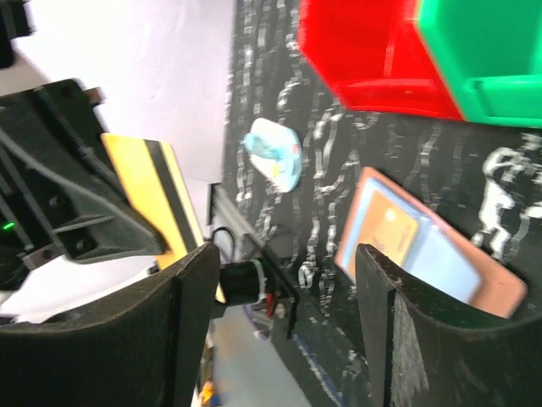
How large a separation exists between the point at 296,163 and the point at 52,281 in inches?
21.85

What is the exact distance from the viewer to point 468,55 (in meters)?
0.166

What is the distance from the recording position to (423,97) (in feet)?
0.683

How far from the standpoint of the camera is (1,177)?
21.1cm

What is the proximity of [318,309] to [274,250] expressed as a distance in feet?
0.417

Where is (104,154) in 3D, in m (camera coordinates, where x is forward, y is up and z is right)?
(0.216, 0.027, -0.093)

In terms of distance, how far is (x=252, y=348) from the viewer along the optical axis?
61.1 cm

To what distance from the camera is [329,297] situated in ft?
1.254

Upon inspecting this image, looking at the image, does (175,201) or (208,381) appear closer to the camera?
(175,201)

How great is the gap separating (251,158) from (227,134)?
5.45 inches

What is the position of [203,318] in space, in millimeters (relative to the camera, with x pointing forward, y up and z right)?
(124, -38, -22)

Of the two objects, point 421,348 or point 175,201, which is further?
point 175,201

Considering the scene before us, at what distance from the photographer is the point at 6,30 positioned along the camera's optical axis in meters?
0.219

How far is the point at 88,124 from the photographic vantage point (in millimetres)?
224

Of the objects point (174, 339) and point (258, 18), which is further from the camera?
point (258, 18)

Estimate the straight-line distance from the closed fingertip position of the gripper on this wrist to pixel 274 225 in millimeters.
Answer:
364

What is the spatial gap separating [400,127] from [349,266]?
0.131 m

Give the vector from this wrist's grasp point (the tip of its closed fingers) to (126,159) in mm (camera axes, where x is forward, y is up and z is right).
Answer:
(28, 39, -72)

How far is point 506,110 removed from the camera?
164 millimetres

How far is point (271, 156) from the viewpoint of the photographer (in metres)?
0.498

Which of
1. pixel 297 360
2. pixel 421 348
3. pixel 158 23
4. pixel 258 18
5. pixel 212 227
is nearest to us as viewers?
pixel 421 348

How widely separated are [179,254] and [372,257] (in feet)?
0.349

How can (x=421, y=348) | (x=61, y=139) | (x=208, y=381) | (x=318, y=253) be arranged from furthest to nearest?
(x=208, y=381), (x=318, y=253), (x=61, y=139), (x=421, y=348)

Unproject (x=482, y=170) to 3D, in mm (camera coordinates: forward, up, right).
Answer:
(215, 20, 131)

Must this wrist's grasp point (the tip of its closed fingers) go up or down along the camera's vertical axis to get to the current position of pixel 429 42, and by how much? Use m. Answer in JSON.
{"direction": "up", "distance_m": 0.094}

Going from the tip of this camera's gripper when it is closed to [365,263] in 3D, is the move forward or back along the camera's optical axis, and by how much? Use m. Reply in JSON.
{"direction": "back", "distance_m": 0.032}

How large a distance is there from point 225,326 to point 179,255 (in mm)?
614
